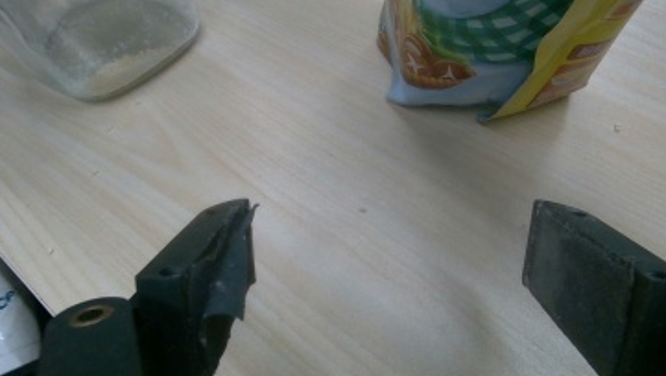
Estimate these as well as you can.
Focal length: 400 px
* **point (404, 105) depth from viewpoint:** 165 mm.
* **point (327, 308) to point (404, 105) dist:** 88 mm.
* **point (309, 157) ↔ point (379, 70) distance:** 54 mm.
* **depth of point (379, 70):** 177 mm.
* **farther one between point (290, 72) and point (327, 308):** Point (290, 72).
* **camera-nearest of point (268, 332) and point (309, 157):** Point (268, 332).
* **point (307, 30) camera distance:** 195 mm.
